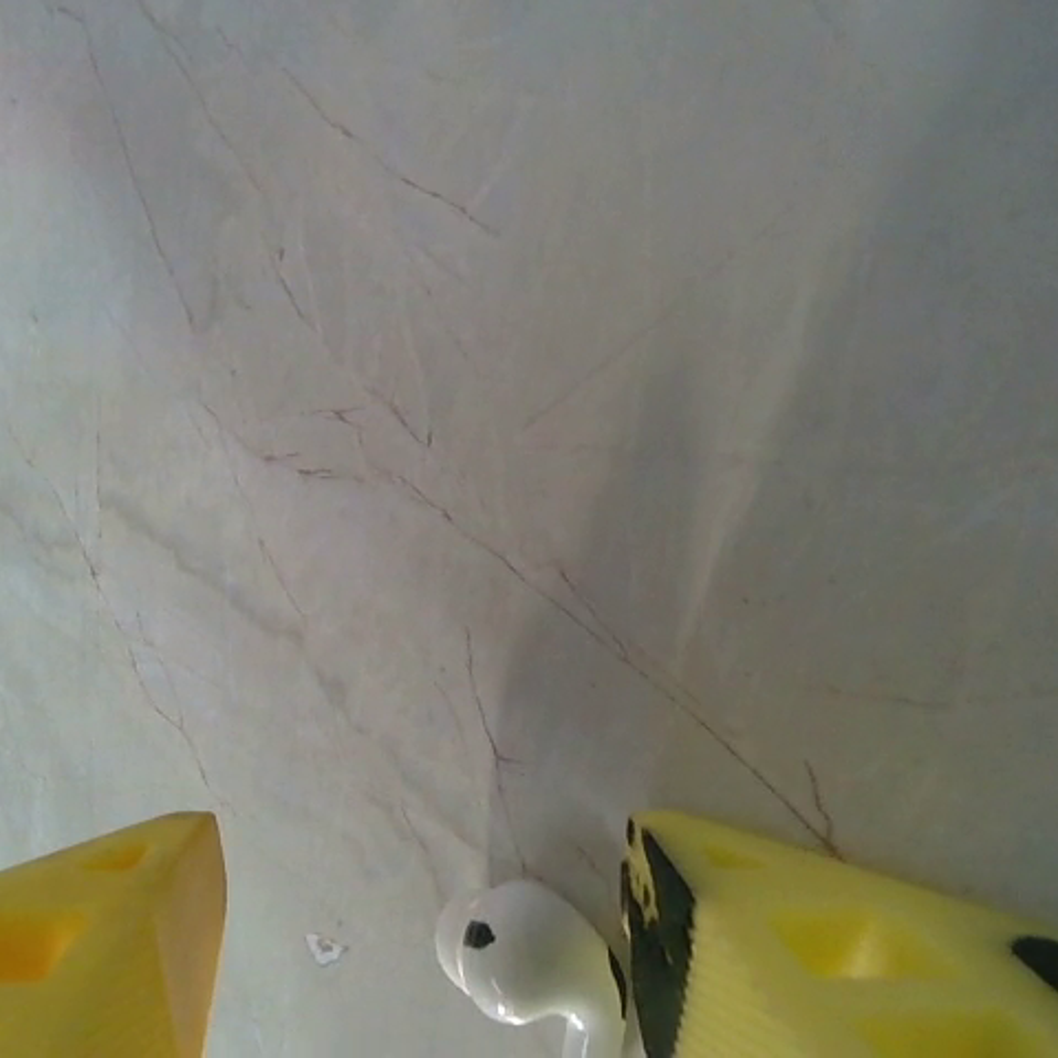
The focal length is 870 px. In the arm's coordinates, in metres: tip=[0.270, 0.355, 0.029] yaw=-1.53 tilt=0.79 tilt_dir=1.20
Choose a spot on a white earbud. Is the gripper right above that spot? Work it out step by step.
White earbud: at (519, 948)
Where the gripper would land: (523, 797)
Gap right in the picture ≈ 0.007 m
Gap up in the picture ≈ -0.012 m
Picture right, in the arm's axes = (cos(yaw), sin(yaw)) = (cos(-1.53), sin(-1.53)) = (0.041, -0.999)
Picture up, in the arm's axes = (-sin(yaw), cos(yaw)) = (0.999, 0.041)
Move = gap right * picture right + gap up * picture up = 0.007 * (0.041, -0.999) + (-0.012) * (0.999, 0.041) = (-0.012, -0.007) m
New position = tip + move = (0.270, 0.355) + (-0.012, -0.007) = (0.258, 0.348) m
Distance to move = sqrt((-0.012)^2 + (-0.007)^2) = 0.014 m
Lined up (within 0.02 m)? 0.014 < 0.02, so yes
